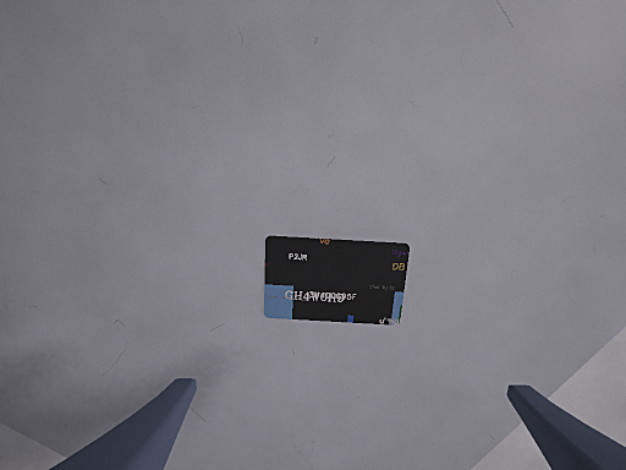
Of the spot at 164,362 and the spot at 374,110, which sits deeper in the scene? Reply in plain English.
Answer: The spot at 164,362 is more distant.
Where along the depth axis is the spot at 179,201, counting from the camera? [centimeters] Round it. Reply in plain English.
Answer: Somewhere near 21 cm.
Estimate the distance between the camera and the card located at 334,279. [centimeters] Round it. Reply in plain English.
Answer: The camera is 22 cm from the card located at 334,279.
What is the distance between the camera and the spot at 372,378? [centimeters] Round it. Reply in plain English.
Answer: It's roughly 24 cm from the lens.
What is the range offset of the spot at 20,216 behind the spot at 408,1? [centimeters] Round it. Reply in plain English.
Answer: 3 cm.
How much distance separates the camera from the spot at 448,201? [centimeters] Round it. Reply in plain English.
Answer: Depth: 20 cm.
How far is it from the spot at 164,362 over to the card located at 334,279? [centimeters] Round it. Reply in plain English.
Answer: They're about 13 cm apart.
